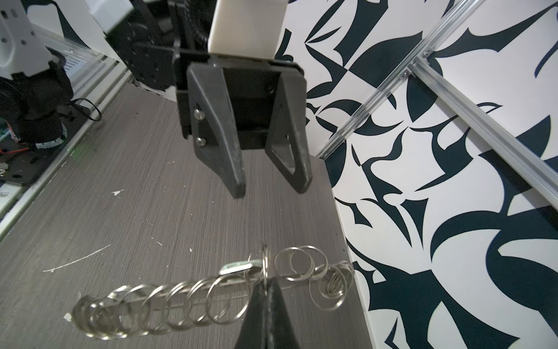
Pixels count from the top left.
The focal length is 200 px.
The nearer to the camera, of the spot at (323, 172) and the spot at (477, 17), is the spot at (477, 17).
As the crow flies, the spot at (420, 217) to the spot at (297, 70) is 51 centimetres.
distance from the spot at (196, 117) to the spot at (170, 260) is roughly 32 centimetres
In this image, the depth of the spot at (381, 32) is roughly 54 centimetres.
